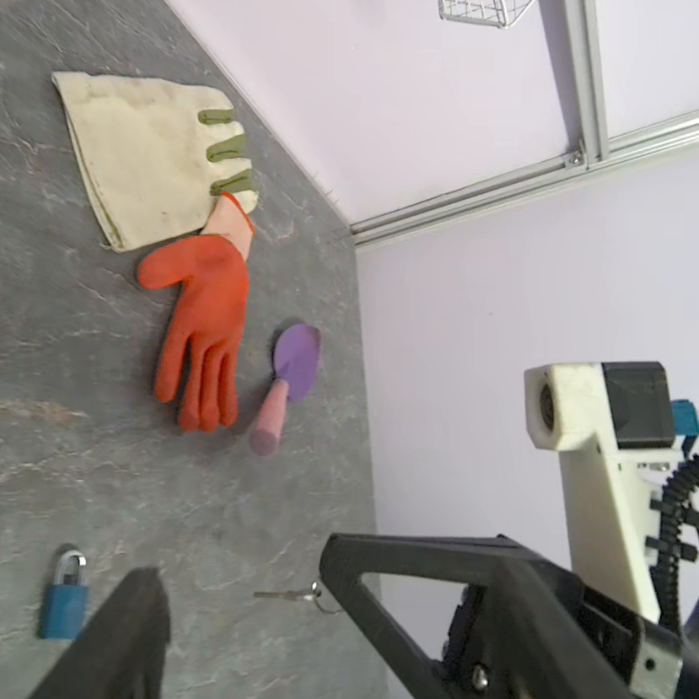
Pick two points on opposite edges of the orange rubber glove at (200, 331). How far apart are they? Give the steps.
Actual size ≈ 15.3 cm
Edges: (186, 238), (215, 427)
Size in pixels = √((215 - 186)² + (427 - 238)²) = 191 px
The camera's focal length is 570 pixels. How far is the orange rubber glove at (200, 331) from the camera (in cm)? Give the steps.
Distance from the camera = focal length · actual size / size in pixels = 570 · 15.3 / 191 = 45.7 cm
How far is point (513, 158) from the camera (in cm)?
88.5
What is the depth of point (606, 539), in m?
0.205
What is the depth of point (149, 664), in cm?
8.5
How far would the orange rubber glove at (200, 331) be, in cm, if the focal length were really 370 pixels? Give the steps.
Distance from the camera = focal length · actual size / size in pixels = 370 · 15.3 / 191 = 29.6 cm
